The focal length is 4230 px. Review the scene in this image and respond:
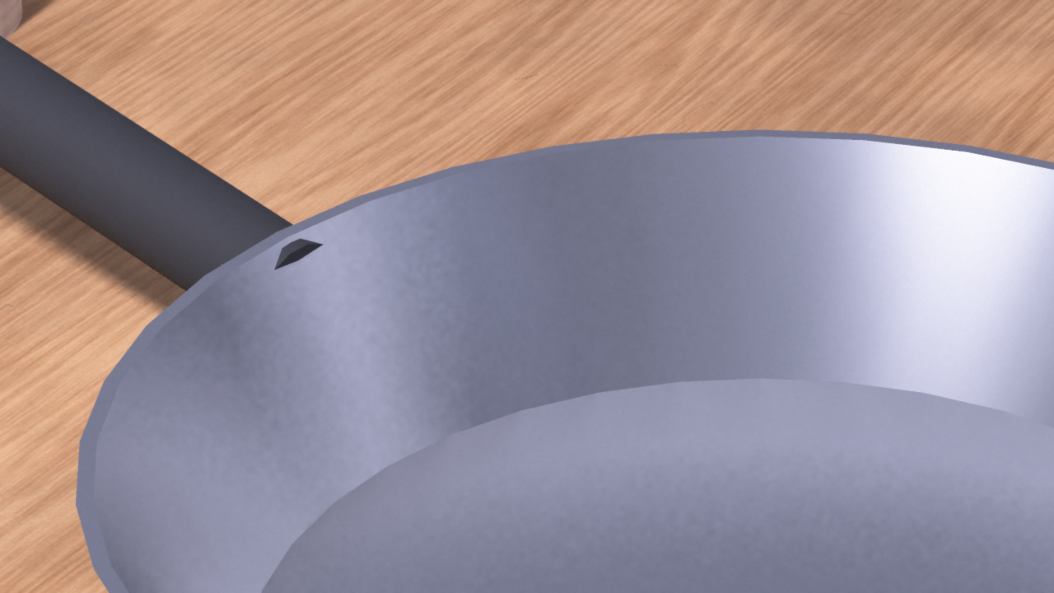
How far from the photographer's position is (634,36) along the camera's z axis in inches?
38.43

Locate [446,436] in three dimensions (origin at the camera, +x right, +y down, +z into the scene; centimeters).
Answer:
(-1.5, 2.7, 81.1)

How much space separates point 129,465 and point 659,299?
134 millimetres

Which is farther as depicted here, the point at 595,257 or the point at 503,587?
the point at 595,257

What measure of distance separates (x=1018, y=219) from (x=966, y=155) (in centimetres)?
1.7

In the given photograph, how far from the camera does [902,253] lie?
82.5 cm

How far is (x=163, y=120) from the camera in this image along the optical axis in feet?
3.089

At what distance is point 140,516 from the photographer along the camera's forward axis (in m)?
0.732

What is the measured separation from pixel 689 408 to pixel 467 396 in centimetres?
4.3

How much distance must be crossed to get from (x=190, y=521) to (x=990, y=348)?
0.547ft

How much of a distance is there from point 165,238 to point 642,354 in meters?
0.097

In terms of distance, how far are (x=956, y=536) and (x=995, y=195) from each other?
7.8cm

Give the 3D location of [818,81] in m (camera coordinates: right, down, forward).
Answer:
(0.066, -0.049, 0.954)

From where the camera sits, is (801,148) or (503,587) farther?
(801,148)

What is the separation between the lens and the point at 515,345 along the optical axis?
0.820 m

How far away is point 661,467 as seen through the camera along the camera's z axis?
0.800 meters

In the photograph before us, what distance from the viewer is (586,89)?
952mm

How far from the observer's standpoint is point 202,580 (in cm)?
74.4

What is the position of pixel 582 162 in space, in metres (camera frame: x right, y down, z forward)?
(0.011, -0.026, 0.826)

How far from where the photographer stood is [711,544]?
77.5cm
